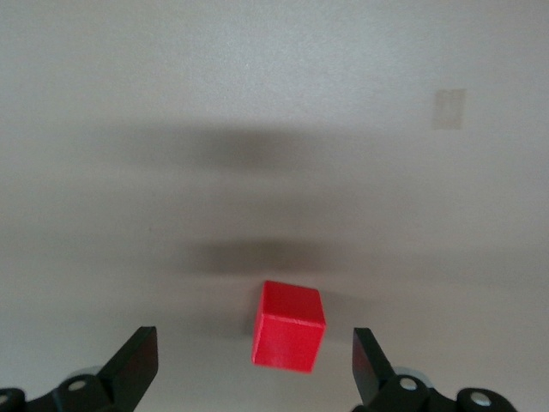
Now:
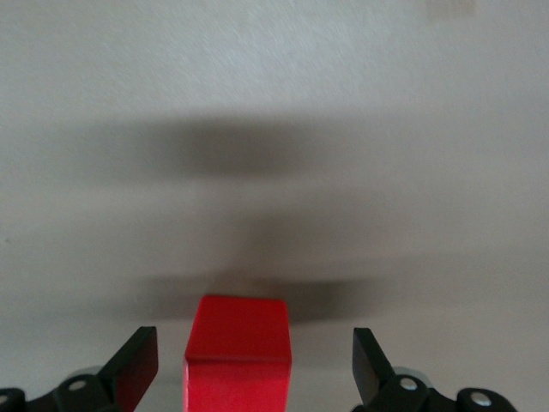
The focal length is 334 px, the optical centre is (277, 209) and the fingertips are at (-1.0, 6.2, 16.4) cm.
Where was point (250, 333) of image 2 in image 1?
[297, 304]
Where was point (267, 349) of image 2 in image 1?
[308, 316]
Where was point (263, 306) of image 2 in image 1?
[304, 289]
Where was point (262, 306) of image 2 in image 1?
[303, 289]
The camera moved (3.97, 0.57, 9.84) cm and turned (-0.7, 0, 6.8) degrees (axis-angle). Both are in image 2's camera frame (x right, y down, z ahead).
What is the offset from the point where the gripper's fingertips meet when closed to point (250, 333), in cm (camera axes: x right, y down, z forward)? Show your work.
Match in image 1: (297, 304)
Lens distortion: small
Without the rotation = (297, 304) rotated by (0.7, 0, -6.8) degrees = (308, 297)
Parallax in x = 308 − 250 = 58 px
Pixels from centre = 308 − 277 = 31 px
Depth = (focal length × move right − pixels from centre × move ahead) / parallax = (334 × 3.97 − 31 × 9.84) / 58 = (1325.98 − 305.04) / 58 = 1020.94 / 58 = 17.6 cm
Right of the camera = (x − centre x) × depth / focal length = (250 − 277) × 17.6 / 334 = -1.4 cm
Down from the camera = (y − centre y) × depth / focal length = (333 − 209) × 17.6 / 334 = 6.5 cm
Offset = (right, down, depth) − fingertips = (-1.4, 6.5, 17.6) − (-1.0, 6.2, 16.4) = (-0.4, 0.3, 1.2) cm
Between the fingers? maybe
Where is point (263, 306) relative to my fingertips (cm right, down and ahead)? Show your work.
Match in image 1: (304, 289)
Lens distortion: small
Without the rotation = (304, 289) rotated by (0.7, 0, -6.8) degrees = (313, 281)
Parallax in x = 313 − 263 = 50 px
Pixels from centre = 313 − 277 = 36 px
Depth = (focal length × move right − pixels from centre × move ahead) / parallax = (334 × 3.97 − 36 × 9.84) / 50 = (1325.98 − 354.24) / 50 = 971.74 / 50 = 19.4 cm
Right of the camera = (x − centre x) × depth / focal length = (263 − 277) × 19.4 / 334 = -0.8 cm
Down from the camera = (y − centre y) × depth / focal length = (306 − 209) × 19.4 / 334 = 5.6 cm
Offset = (right, down, depth) − fingertips = (-0.8, 5.6, 19.4) − (-1.0, 6.2, 16.4) = (0.2, -0.6, 3.0) cm
Between the fingers? no
